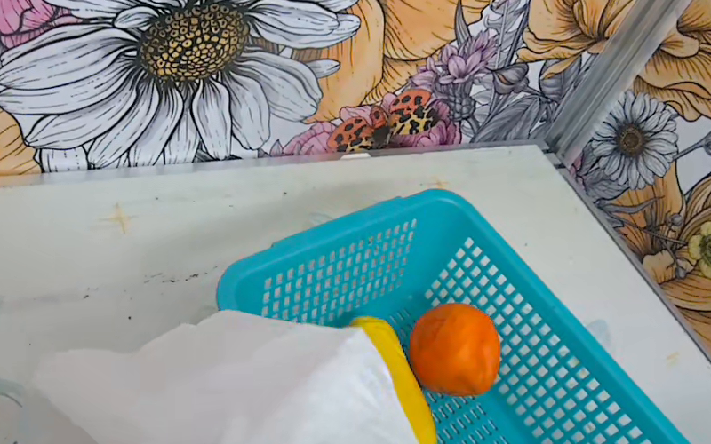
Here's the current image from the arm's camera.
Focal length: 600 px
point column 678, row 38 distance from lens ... 77.1 cm
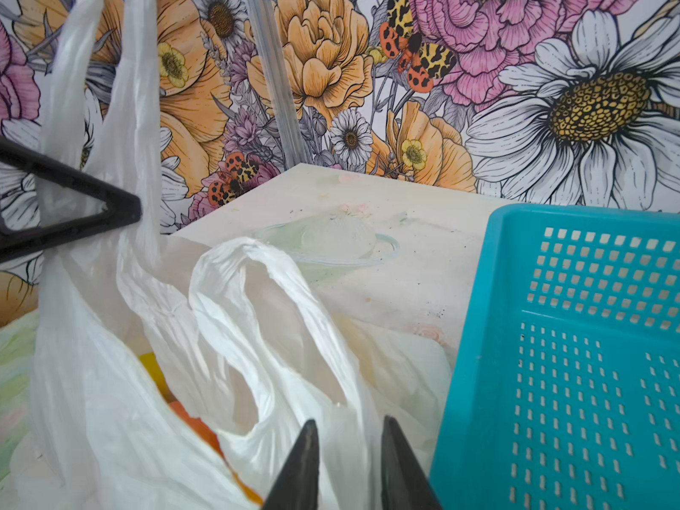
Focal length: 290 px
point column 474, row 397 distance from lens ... 14.7 cm
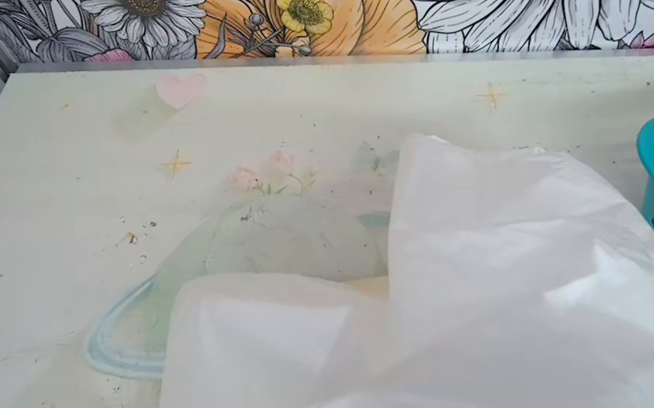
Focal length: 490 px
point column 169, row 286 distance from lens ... 44.0 cm
